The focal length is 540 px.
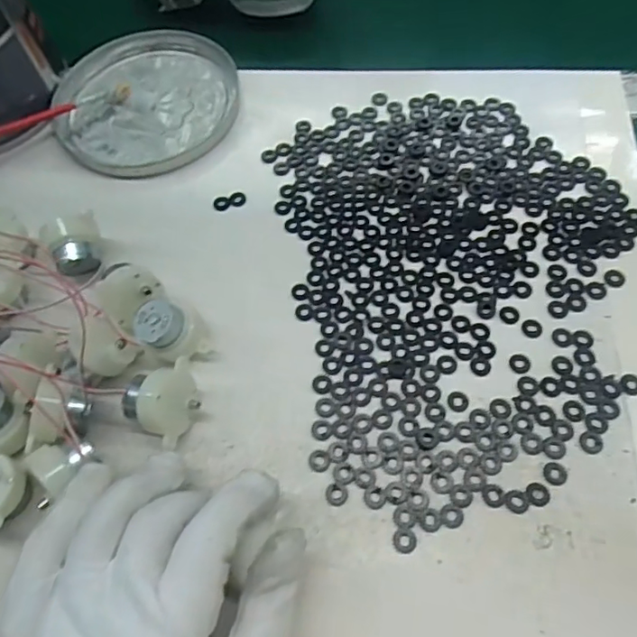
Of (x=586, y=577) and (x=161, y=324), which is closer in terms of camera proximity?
(x=586, y=577)

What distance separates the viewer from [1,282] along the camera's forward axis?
0.302 meters

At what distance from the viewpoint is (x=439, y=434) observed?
0.872 ft

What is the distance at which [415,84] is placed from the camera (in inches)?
14.87

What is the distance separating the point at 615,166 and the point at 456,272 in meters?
0.126

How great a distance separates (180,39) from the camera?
1.347 ft

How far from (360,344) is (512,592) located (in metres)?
0.135

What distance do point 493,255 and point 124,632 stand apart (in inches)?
10.02

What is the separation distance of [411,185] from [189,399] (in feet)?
0.614

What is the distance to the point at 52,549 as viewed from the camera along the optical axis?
0.217 metres

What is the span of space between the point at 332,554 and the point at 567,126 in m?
0.297

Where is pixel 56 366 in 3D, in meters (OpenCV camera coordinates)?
(-0.136, 0.025, 0.280)

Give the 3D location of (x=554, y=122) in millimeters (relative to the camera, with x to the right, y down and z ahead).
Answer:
(154, -128, 352)

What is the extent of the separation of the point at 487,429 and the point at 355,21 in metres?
0.858

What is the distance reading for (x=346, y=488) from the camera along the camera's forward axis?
0.258 m

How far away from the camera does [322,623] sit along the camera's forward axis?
0.748 feet

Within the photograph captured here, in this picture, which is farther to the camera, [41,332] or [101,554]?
[41,332]

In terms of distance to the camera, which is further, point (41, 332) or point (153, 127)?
point (153, 127)

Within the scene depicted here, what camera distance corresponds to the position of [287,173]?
351 millimetres

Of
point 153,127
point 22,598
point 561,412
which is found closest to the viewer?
point 22,598

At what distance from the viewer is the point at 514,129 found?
0.352 metres

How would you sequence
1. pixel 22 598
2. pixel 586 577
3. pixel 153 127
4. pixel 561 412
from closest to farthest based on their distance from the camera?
pixel 22 598
pixel 586 577
pixel 561 412
pixel 153 127

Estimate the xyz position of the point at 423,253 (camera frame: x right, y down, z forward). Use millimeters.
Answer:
(61, -38, 315)
